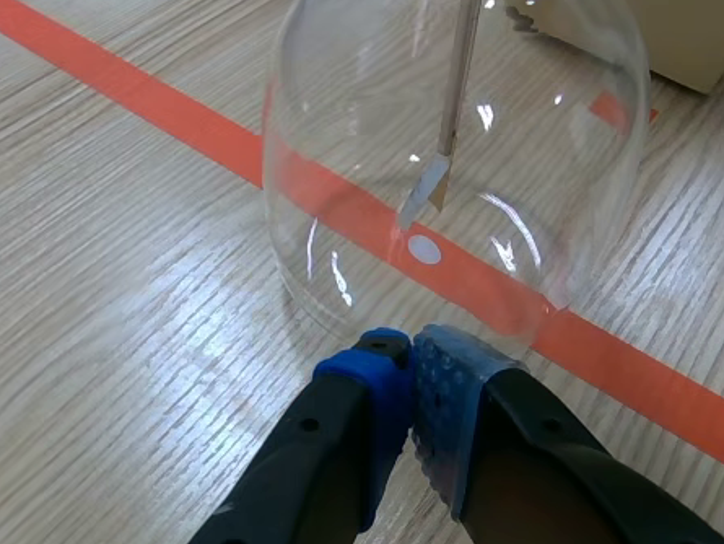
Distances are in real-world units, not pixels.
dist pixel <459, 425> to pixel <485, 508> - 16 mm
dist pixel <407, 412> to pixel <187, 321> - 77 mm
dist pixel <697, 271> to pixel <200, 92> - 190 mm
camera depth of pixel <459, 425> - 124 mm
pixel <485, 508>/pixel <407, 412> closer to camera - pixel <485, 508>
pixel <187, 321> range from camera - 187 mm
